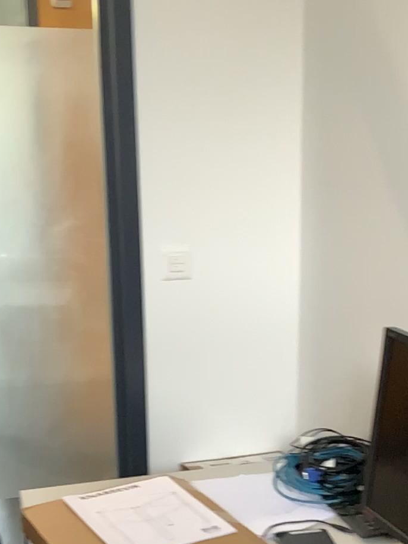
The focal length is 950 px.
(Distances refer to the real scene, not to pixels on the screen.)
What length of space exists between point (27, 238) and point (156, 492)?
1.00m

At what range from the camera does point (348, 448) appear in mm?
2216

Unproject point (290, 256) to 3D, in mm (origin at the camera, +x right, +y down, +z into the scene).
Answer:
(237, -43, 2610)

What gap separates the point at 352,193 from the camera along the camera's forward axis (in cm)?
224

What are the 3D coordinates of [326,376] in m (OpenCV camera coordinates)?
(0.32, 0.27, 2.46)

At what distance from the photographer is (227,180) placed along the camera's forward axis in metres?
2.53

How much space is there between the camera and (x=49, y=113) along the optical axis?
8.21 ft

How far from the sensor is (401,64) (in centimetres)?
197

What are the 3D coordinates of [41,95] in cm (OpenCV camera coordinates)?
(-41, -44, 249)

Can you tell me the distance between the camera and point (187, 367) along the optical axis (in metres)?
2.60

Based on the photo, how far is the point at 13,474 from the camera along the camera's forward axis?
2.63m

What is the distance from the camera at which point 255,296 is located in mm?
2608

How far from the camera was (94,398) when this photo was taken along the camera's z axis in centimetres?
266
